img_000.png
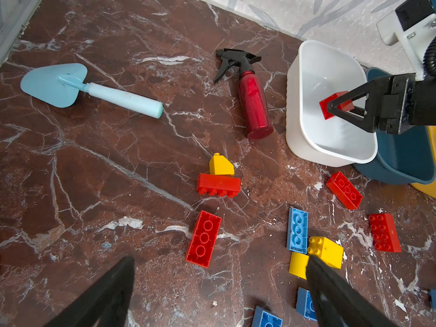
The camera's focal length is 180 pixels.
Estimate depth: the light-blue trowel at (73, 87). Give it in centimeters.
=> About 26 cm
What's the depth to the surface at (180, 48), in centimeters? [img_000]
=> About 37 cm
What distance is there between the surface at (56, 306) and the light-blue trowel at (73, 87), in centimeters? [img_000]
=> About 26 cm
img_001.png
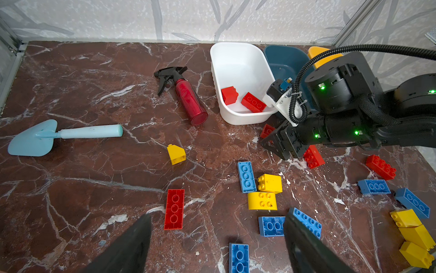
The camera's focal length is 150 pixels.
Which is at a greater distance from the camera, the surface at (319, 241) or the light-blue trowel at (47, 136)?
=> The light-blue trowel at (47, 136)
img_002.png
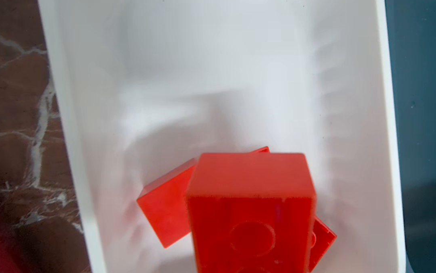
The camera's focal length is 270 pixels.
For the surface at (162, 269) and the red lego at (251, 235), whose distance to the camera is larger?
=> The surface at (162, 269)
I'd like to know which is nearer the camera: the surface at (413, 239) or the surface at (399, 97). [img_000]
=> The surface at (399, 97)
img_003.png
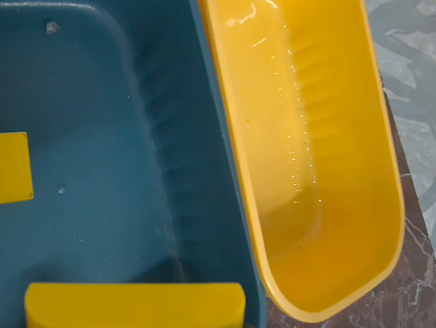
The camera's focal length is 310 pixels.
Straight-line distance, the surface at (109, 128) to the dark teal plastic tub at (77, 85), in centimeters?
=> About 3 cm
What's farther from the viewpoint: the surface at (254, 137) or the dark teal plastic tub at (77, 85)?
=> The surface at (254, 137)
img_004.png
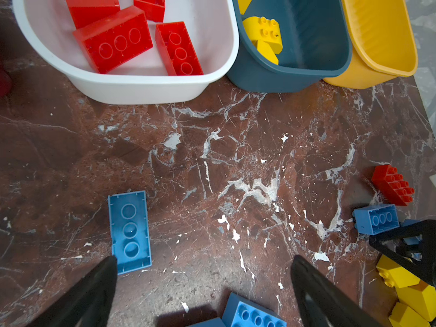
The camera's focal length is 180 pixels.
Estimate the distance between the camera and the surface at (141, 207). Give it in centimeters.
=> About 17 cm
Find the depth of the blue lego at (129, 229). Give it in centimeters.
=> About 16 cm
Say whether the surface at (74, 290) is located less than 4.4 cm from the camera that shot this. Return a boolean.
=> False
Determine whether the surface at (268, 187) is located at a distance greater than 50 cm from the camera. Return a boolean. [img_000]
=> False
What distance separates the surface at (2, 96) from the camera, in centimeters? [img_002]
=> About 18 cm
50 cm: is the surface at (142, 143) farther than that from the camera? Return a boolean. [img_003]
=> False
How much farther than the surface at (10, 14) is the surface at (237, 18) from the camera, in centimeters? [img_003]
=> About 12 cm
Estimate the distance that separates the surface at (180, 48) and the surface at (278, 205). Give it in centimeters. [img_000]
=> About 34 cm
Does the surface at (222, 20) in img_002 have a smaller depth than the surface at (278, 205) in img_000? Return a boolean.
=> True
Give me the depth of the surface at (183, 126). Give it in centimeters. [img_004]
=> About 21 cm
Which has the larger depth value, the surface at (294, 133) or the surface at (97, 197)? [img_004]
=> The surface at (294, 133)
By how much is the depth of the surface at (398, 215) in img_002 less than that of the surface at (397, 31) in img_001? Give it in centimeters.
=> 42 cm
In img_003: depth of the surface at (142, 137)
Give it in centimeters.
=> About 21 cm
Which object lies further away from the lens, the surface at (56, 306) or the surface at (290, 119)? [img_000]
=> The surface at (290, 119)
